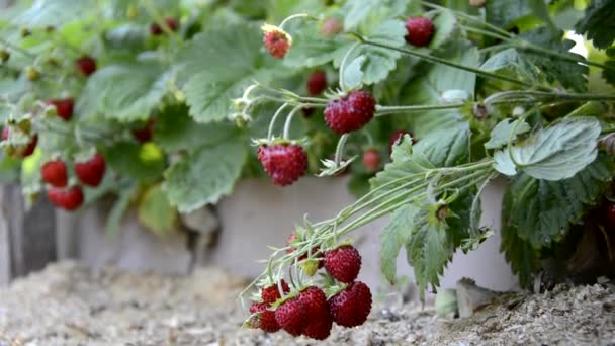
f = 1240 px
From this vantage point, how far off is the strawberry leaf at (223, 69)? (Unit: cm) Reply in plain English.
By my estimate, the strawberry leaf at (223, 69) is 51.5 cm from the camera.
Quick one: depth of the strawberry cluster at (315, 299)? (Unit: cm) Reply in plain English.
The strawberry cluster at (315, 299) lies at roughly 37.3 cm from the camera.
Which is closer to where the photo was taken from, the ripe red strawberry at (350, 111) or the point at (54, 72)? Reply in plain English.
Checking the ripe red strawberry at (350, 111) against the point at (54, 72), the one with less depth is the ripe red strawberry at (350, 111).
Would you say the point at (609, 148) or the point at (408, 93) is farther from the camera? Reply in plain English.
Between the point at (609, 148) and the point at (408, 93), the object deeper in the scene is the point at (408, 93).
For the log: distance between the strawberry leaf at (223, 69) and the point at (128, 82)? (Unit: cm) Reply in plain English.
Measured point to point, the strawberry leaf at (223, 69) and the point at (128, 82) are 7.2 cm apart.
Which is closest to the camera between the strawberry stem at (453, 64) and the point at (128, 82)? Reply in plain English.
Between the point at (128, 82) and the strawberry stem at (453, 64), the nearer to the camera turns out to be the strawberry stem at (453, 64).
